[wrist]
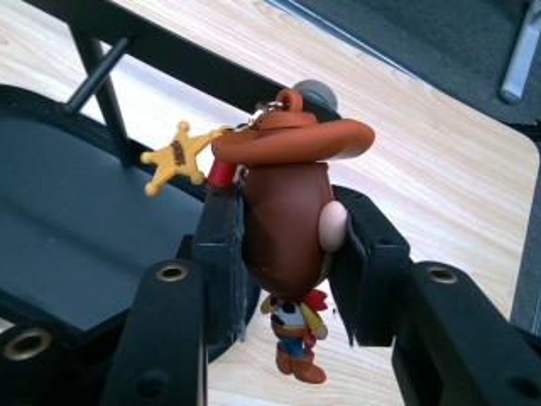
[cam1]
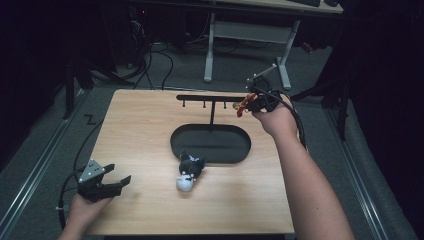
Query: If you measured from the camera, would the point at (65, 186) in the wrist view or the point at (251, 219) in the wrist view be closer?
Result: Closer: the point at (251, 219) in the wrist view
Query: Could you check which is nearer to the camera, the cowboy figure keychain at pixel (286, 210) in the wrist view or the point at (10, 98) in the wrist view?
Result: The nearer one is the cowboy figure keychain at pixel (286, 210) in the wrist view.
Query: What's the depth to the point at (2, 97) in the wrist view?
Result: Maybe 29.0 centimeters.
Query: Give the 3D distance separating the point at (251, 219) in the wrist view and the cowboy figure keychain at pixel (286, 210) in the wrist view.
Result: About 1.0 centimeters, straight-line.
